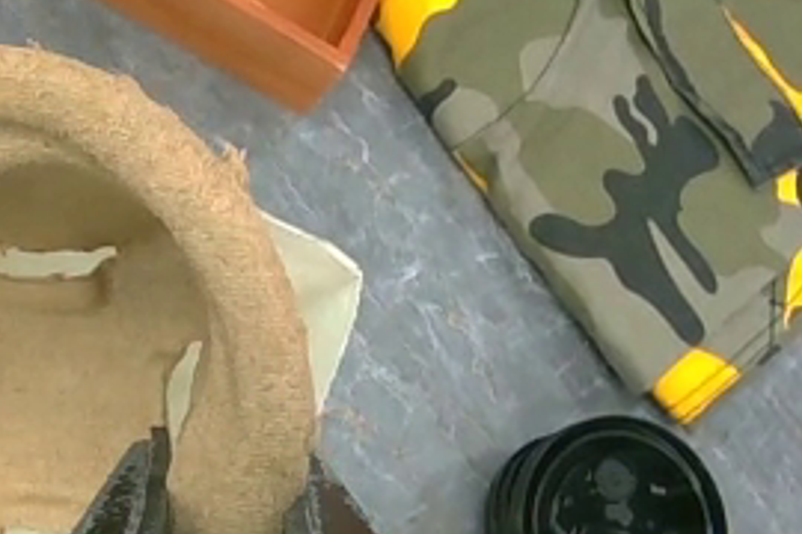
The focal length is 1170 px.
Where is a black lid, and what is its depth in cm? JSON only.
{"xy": [601, 511], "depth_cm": 47.8}
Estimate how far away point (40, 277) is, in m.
0.165
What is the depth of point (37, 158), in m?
0.120
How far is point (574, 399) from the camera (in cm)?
53.6
